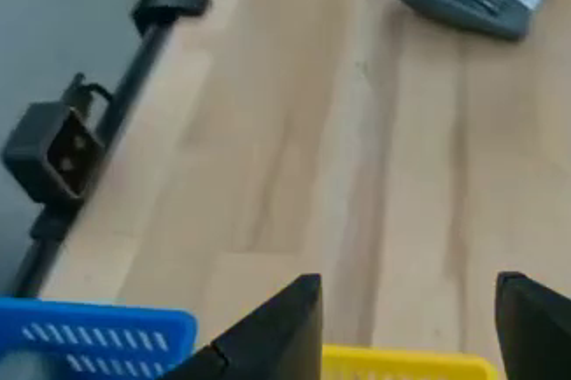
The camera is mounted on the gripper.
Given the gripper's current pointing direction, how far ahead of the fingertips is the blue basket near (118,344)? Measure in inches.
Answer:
4.5in
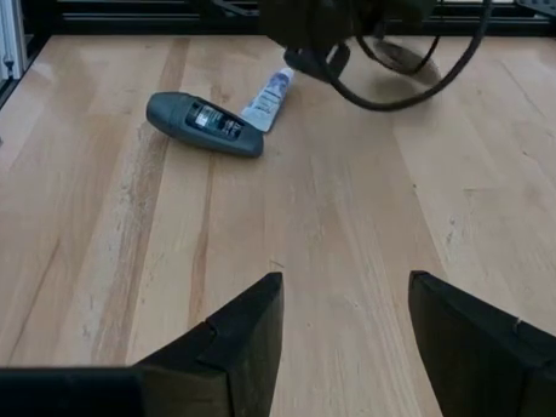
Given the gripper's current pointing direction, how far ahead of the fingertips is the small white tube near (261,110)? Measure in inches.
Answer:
13.2in
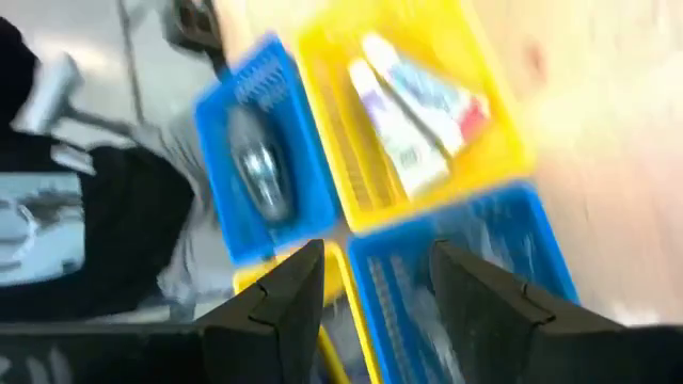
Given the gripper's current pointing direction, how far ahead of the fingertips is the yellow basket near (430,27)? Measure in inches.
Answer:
6.9in
